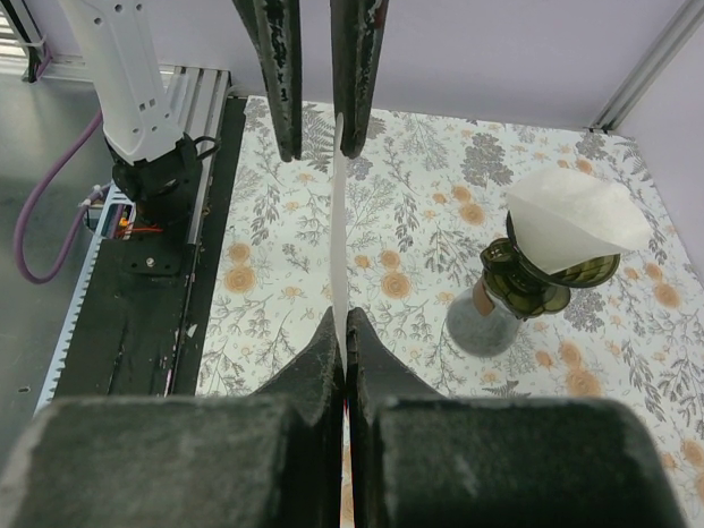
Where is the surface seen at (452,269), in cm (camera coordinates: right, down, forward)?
(14.0, 0.7, 61.7)

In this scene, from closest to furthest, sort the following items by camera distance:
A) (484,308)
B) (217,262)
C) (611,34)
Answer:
(484,308) → (217,262) → (611,34)

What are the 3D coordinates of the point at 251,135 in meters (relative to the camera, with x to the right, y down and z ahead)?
(-0.159, -0.203, 0.699)

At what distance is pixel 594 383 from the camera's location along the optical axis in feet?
1.819

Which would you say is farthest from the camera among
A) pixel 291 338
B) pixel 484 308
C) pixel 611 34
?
pixel 611 34

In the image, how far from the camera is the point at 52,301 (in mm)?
516

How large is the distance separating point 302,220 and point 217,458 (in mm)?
603

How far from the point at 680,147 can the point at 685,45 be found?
164mm

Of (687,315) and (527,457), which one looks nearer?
(527,457)

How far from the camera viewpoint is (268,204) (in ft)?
2.077

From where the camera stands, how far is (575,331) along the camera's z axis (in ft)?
1.936

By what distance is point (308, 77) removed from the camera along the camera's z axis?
0.776 metres

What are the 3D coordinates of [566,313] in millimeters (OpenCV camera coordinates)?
(293, 67, 603)

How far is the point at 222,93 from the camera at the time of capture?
739 mm

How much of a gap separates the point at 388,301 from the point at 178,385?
269mm

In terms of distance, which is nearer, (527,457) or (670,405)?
(527,457)

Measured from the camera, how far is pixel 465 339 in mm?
558

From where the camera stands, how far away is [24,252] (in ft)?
1.786

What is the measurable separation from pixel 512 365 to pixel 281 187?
0.400 metres

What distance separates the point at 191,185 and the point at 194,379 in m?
0.247

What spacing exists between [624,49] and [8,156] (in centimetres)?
97.6

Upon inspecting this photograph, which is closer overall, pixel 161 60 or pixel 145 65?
pixel 145 65

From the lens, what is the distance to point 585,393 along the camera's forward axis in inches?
21.48
